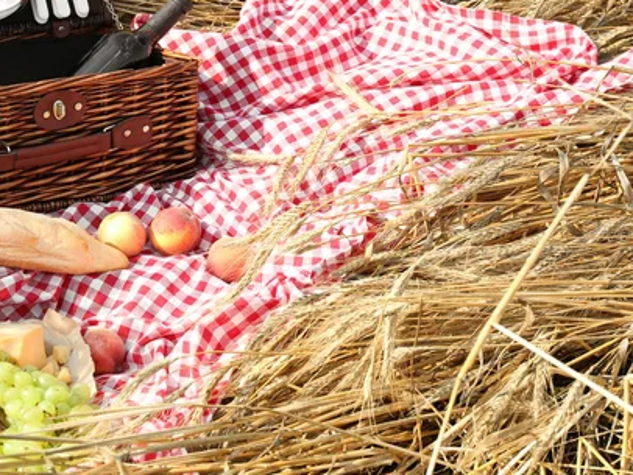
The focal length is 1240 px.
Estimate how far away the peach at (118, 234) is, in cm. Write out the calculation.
Edges: (101, 220), (145, 246)
Real size ≈ 10.9 cm
Apparent size = √((145 − 101)² + (246 − 220)²) = 51 px
Distance from the camera = focal length × real size ÷ apparent size = 1240 × 10.9 ÷ 51 = 265.0 cm
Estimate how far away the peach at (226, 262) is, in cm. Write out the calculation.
Edges: (229, 236), (229, 283)
Real size ≈ 9.6 cm
Apparent size = 283 − 236 = 47 px
Distance from the camera = focal length × real size ÷ apparent size = 1240 × 9.6 ÷ 47 = 253.3 cm
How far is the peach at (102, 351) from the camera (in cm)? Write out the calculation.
Edges: (104, 327), (104, 374)
Real size ≈ 8.8 cm
Apparent size = 374 − 327 = 47 px
Distance from the camera = focal length × real size ÷ apparent size = 1240 × 8.8 ÷ 47 = 232.2 cm
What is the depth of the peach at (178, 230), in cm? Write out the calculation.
Edges: (148, 231), (201, 230)
Real size ≈ 11.5 cm
Apparent size = √((201 − 148)² + (231 − 230)²) = 53 px
Distance from the camera = focal length × real size ÷ apparent size = 1240 × 11.5 ÷ 53 = 269.1 cm
